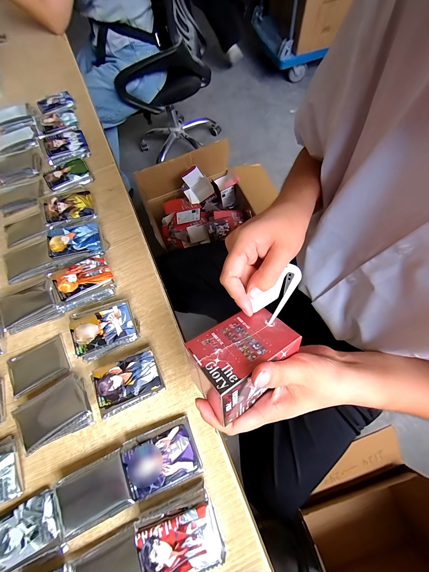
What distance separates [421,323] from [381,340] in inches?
2.19

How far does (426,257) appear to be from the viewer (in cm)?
22.6

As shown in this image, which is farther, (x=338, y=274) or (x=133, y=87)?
(x=133, y=87)

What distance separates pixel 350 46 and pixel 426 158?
0.450 ft

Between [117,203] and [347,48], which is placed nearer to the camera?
[347,48]

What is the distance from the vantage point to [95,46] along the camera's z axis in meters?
1.18

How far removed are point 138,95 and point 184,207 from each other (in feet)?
2.54

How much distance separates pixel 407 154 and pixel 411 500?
106.2 cm

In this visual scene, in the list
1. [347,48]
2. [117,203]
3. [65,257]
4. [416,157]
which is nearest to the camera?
[416,157]

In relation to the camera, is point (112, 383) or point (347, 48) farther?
point (112, 383)

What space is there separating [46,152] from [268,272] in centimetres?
55.7

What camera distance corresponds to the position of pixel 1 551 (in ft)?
0.90

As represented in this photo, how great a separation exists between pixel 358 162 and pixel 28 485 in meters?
0.59

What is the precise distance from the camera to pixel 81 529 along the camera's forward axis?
0.27 m

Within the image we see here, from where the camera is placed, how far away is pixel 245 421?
0.23 meters

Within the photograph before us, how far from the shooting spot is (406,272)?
0.813 ft

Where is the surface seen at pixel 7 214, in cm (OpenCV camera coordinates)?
(-42.9, -14.9, 46.8)

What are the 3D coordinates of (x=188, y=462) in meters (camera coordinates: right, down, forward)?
(-0.033, 0.224, 0.285)

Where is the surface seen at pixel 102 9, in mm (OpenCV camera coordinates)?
(-547, -1351, 1103)

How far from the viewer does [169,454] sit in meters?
0.29

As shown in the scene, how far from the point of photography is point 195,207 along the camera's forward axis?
0.84 metres

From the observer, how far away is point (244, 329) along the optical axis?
0.23m

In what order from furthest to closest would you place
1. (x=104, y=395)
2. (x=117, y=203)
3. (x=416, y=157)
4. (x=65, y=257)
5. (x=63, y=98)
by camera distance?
1. (x=63, y=98)
2. (x=117, y=203)
3. (x=65, y=257)
4. (x=104, y=395)
5. (x=416, y=157)
